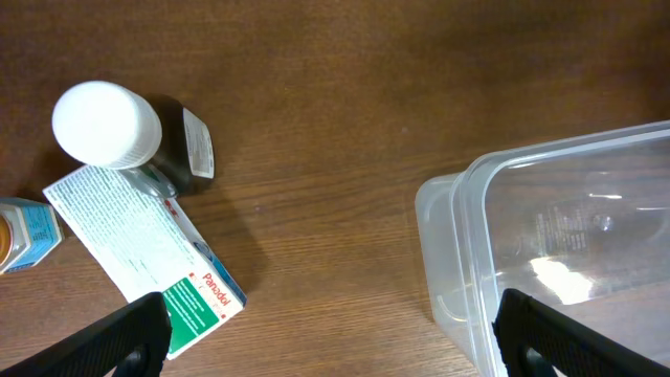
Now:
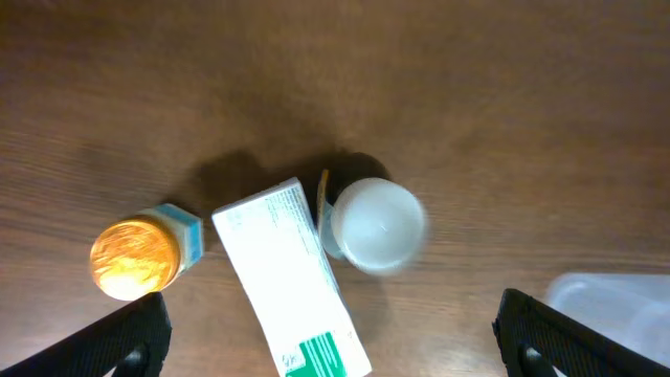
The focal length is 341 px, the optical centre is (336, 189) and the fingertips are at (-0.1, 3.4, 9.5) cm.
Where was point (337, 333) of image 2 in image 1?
[194, 277]
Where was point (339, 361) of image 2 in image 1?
[204, 304]
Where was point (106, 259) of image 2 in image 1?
out of view
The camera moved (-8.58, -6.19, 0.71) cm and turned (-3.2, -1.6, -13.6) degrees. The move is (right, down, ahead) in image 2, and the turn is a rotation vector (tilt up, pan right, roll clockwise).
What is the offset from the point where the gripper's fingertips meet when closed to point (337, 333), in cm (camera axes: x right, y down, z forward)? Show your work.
Match in image 1: (194, 277)
Lens distortion: small
With the camera's turn undone = (194, 277) rotated by (3.2, 1.6, 13.6) degrees = (192, 222)
Disparity in x = 192 - 337 = -145 px
Pixels from centre = 192 - 336 = -144 px
Depth = (focal length * move right - pixels from centre * move ahead) / disparity = (341 * (-8.58) - (-144) * 0.71) / (-145) = (-2925.78 - (-102.24)) / (-145) = -2823.54 / (-145) = 19.5 cm
Right of the camera = (x - centre x) * depth / focal length = (337 - 336) * 19.5 / 341 = 0.1 cm
Down from the camera = (y - centre y) * depth / focal length = (333 - 189) * 19.5 / 341 = 8.2 cm
Offset = (right, down, depth) - fingertips = (0.1, 8.2, 19.5) - (-0.1, 3.4, 9.5) = (0.2, 4.8, 10.0) cm
If I closed now, would that point be between the fingertips? no
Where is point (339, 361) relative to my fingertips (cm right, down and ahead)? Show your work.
Match in image 1: (204, 304)
Lens distortion: small
With the camera's turn undone = (204, 304) rotated by (3.2, 1.6, 13.6) degrees = (196, 250)
Disparity in x = 196 - 339 = -143 px
Pixels from centre = 196 - 336 = -140 px
Depth = (focal length * move right - pixels from centre * move ahead) / disparity = (341 * (-8.58) - (-140) * 0.71) / (-143) = (-2925.78 - (-99.4)) / (-143) = -2826.38 / (-143) = 19.8 cm
Right of the camera = (x - centre x) * depth / focal length = (339 - 336) * 19.8 / 341 = 0.2 cm
Down from the camera = (y - centre y) * depth / focal length = (361 - 189) * 19.8 / 341 = 10.0 cm
Offset = (right, down, depth) - fingertips = (0.2, 10.0, 19.8) - (-0.1, 3.4, 9.5) = (0.3, 6.6, 10.3) cm
If I closed now, would that point be between the fingertips? no
